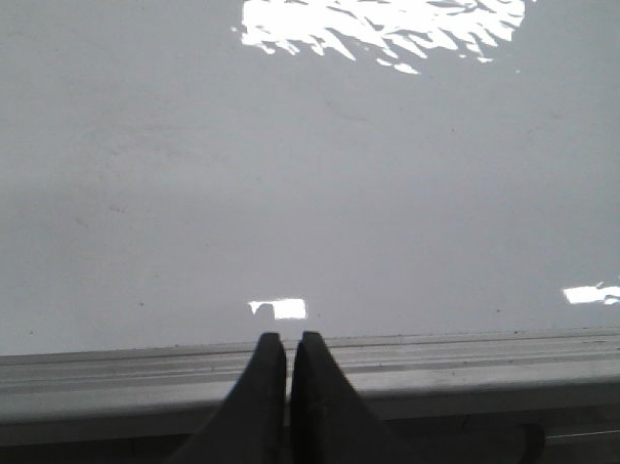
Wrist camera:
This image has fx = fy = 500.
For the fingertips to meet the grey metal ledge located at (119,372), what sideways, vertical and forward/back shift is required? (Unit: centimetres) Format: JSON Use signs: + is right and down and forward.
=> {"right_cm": -5.4, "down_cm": 2.9, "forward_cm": 3.9}
